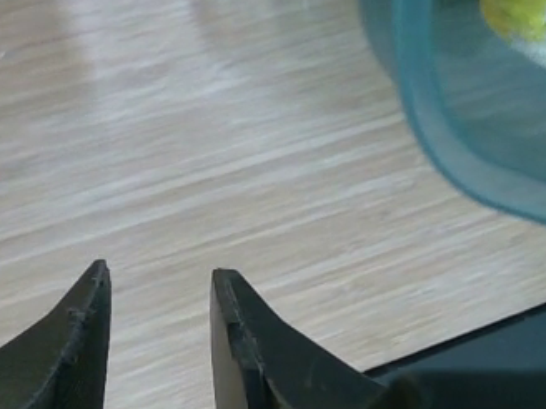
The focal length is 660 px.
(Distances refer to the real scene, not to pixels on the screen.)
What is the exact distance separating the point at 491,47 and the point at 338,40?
0.075 metres

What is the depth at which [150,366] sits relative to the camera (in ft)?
0.934

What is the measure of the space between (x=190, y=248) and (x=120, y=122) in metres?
0.063

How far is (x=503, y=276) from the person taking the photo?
355mm

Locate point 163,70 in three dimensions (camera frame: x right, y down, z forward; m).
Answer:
(-0.040, -0.049, 0.236)

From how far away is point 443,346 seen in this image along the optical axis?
14.06 inches

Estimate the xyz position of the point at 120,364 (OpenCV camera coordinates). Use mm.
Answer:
(-66, 70, 278)

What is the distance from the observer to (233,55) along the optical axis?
9.70 inches

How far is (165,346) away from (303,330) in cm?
6.8

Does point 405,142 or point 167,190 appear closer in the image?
point 167,190

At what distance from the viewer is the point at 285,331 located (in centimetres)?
10.4

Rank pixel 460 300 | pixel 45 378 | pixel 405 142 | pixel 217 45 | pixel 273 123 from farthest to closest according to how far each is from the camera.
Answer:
1. pixel 460 300
2. pixel 405 142
3. pixel 273 123
4. pixel 217 45
5. pixel 45 378

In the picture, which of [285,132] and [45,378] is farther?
[285,132]

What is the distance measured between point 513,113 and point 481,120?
0.017 meters

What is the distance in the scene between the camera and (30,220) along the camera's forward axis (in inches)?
9.29

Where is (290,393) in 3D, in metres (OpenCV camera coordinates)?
(0.002, 0.022, 0.077)

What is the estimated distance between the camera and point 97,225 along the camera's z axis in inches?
9.79

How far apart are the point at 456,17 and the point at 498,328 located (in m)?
0.173

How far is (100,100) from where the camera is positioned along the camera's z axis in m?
0.231

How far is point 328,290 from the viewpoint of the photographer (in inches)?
12.20

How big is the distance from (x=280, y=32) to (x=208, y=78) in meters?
0.033

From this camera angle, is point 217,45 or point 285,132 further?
point 285,132

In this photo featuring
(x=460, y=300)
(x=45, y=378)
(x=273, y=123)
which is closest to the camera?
(x=45, y=378)
